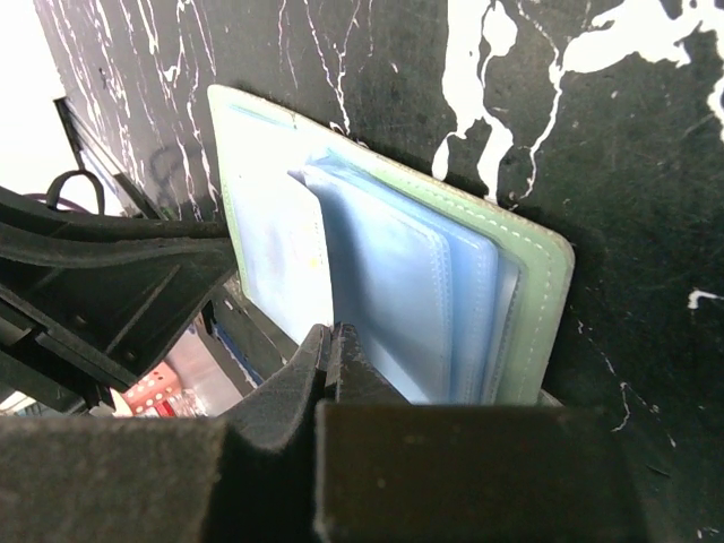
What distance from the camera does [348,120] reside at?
13.8cm

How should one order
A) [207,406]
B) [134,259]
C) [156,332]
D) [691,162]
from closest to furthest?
[691,162], [134,259], [156,332], [207,406]

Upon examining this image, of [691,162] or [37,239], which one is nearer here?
[691,162]

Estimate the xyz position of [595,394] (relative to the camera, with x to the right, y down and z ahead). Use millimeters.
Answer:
(50, 26, 104)

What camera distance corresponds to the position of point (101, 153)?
0.52 meters

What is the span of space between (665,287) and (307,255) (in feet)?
0.35

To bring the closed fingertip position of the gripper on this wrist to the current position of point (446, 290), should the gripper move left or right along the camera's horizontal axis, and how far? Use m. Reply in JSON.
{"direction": "right", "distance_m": 0.029}

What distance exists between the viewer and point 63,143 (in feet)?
2.04

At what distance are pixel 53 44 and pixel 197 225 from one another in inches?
15.40

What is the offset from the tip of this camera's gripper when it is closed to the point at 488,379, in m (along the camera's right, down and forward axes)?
(0.039, 0.007, -0.032)

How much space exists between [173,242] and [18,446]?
201mm

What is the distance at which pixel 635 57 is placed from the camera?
0.242 ft

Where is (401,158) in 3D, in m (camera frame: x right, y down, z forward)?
(0.010, -0.029, 0.127)

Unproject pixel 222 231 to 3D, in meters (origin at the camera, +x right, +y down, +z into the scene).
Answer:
(-0.069, -0.020, 0.242)

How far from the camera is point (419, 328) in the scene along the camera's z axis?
128mm

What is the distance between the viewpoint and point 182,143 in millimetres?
269

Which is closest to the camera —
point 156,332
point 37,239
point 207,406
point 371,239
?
point 371,239

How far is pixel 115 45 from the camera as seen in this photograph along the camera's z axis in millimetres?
305

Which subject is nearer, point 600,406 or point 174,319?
point 600,406

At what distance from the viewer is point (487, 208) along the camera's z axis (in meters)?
0.10

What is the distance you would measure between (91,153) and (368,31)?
56.8 centimetres

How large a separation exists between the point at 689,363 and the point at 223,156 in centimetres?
17.5

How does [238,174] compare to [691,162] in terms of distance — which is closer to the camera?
[691,162]

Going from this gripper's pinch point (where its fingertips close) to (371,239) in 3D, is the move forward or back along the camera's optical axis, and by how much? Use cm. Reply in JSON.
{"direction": "back", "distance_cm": 1.8}

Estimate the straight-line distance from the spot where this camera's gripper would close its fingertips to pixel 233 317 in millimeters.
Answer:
199

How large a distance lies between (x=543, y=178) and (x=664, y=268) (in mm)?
27

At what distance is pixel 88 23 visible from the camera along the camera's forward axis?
33.9cm
